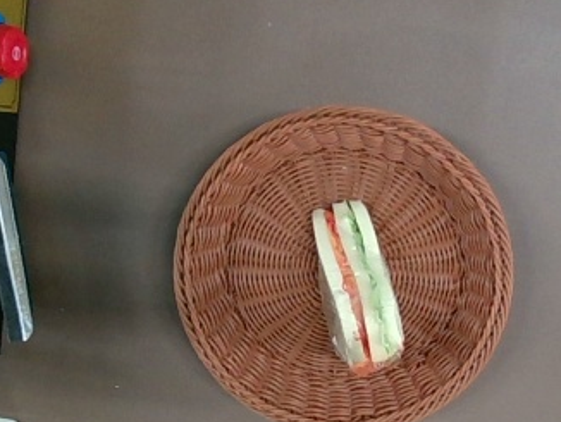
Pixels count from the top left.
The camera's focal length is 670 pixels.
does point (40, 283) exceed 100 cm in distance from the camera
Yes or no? No.
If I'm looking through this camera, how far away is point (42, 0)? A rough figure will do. 63 cm.
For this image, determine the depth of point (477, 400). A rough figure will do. 62 cm.
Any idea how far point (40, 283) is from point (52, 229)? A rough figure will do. 6 cm.
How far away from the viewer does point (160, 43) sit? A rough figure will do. 62 cm.
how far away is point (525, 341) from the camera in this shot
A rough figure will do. 61 cm.
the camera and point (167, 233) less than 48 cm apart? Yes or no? No.
